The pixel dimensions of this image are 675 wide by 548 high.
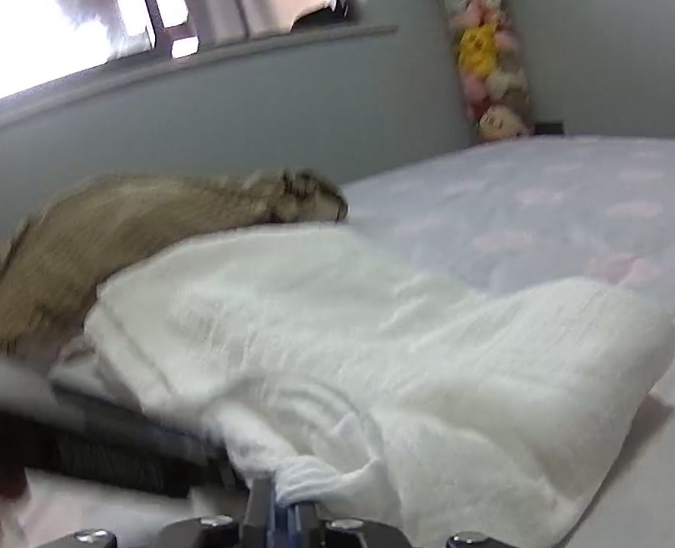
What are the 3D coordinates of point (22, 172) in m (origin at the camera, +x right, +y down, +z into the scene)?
(-0.883, -0.320, 1.437)

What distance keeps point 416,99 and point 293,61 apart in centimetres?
48.4

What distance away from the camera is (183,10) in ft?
6.145

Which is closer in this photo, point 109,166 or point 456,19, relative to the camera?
point 109,166

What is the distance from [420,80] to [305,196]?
4.778 feet

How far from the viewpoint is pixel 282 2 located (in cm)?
206.2

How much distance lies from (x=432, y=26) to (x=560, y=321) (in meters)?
2.019

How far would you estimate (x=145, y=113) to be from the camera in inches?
62.53

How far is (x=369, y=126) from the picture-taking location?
6.336 feet

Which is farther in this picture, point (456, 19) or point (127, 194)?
point (456, 19)

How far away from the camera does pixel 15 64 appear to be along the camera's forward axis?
1551mm

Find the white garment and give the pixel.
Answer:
(369, 371)

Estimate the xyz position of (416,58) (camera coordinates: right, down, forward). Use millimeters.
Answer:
(299, -799, 1994)

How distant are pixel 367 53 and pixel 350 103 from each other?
0.674 feet

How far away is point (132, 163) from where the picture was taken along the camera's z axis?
1.582 m

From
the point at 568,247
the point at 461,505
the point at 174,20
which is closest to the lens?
the point at 461,505

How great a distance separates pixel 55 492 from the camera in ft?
1.023

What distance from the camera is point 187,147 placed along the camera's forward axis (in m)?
1.652
